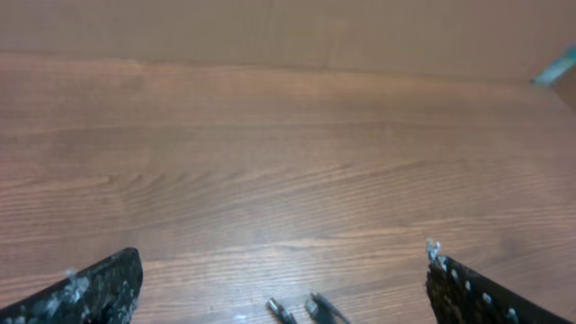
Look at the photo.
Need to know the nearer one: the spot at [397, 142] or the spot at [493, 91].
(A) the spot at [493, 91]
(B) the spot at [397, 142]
(B) the spot at [397, 142]
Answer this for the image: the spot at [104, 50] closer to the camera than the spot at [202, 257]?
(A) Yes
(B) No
(B) No
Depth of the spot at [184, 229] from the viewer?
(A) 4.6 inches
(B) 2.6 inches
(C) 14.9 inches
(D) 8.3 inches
(C) 14.9 inches
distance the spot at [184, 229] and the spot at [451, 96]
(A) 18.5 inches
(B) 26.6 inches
(B) 26.6 inches
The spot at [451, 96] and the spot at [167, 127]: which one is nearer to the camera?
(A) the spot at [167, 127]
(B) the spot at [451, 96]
(A) the spot at [167, 127]
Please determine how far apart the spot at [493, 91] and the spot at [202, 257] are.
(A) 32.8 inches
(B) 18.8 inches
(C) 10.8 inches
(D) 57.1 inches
(A) 32.8 inches
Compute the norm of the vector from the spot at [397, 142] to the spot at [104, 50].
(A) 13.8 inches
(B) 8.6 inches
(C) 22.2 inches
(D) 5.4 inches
(C) 22.2 inches
